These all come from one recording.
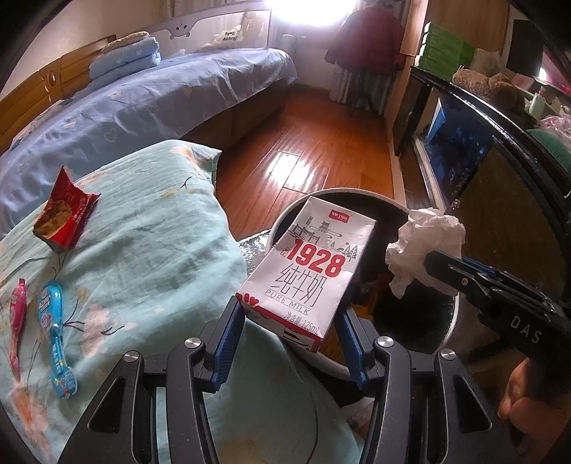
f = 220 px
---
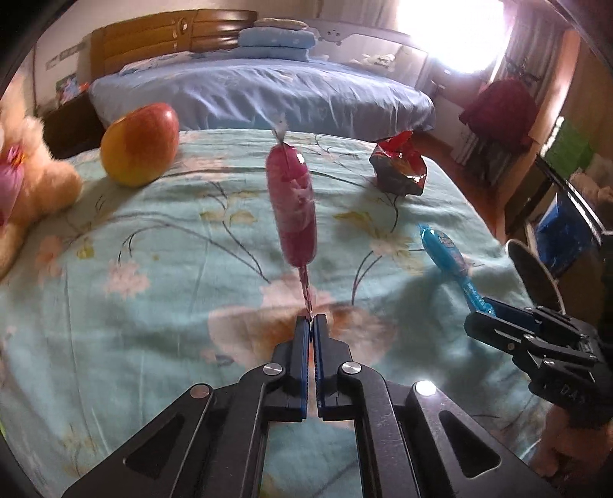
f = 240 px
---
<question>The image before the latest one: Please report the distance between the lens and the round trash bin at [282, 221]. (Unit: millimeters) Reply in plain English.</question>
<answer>It's about 200 mm away.</answer>
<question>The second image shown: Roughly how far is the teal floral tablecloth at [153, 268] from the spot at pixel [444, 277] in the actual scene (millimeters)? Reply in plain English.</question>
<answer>Just about 232 mm.</answer>
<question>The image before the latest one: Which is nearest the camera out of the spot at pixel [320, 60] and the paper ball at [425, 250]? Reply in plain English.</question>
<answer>The paper ball at [425, 250] is nearer.</answer>
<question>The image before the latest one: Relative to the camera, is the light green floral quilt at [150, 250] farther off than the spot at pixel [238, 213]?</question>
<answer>No</answer>
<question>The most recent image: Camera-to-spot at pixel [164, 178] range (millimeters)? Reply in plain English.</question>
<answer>196 mm or so.</answer>
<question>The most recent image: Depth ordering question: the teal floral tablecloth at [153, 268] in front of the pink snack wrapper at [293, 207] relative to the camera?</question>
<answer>No</answer>
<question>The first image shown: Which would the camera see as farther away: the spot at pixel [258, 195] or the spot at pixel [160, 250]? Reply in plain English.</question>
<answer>The spot at pixel [258, 195] is farther.</answer>
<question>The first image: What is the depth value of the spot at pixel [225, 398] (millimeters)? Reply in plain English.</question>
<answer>I'd say 96 mm.</answer>
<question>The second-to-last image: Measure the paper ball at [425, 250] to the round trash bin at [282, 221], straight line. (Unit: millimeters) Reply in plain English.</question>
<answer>Roughly 124 mm in a straight line.</answer>
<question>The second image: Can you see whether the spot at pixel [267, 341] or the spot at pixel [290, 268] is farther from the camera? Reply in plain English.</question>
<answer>The spot at pixel [290, 268], by depth.</answer>
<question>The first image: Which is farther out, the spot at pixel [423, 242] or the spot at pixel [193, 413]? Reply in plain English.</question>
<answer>Probably the spot at pixel [423, 242].</answer>
